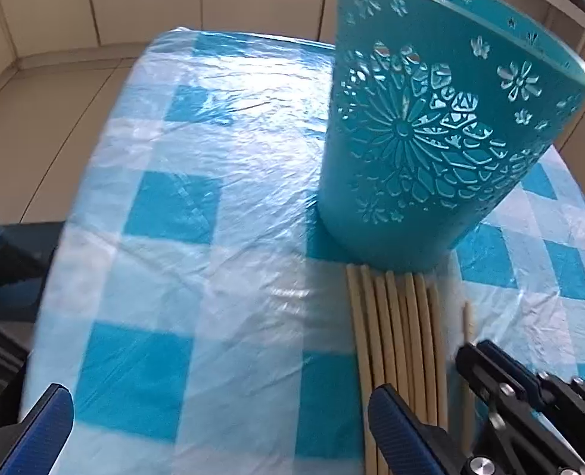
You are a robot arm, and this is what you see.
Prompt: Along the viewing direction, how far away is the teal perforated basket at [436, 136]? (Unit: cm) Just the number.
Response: 13.8

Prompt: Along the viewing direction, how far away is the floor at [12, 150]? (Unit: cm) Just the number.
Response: 81.6

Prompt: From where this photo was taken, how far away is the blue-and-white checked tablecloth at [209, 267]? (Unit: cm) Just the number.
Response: 19.9

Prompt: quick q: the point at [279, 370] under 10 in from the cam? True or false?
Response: True

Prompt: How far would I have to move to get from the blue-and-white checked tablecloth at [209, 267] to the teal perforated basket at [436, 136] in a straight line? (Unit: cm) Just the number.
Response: 13.5

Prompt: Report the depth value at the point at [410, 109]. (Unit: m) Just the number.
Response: 0.136

